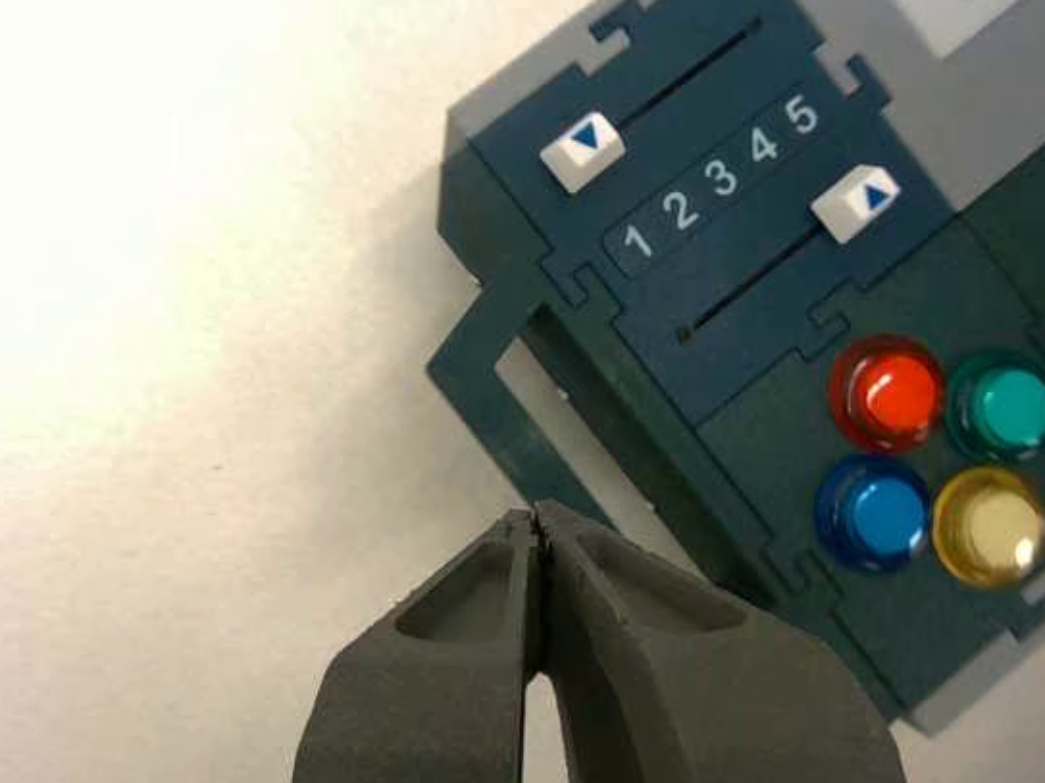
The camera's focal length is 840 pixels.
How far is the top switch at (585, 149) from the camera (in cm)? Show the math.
Real span: about 1.9 cm
Endpoints: (555, 174), (612, 128)
Apparent span = sqrt((612 - 555)^2 + (174 - 128)^2) = 73 px
Distance = focal length * real span / apparent span = 840 * 1.9 / 73 = 21.9 cm
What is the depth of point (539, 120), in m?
0.235
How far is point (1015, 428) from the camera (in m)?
0.231
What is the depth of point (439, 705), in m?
0.075
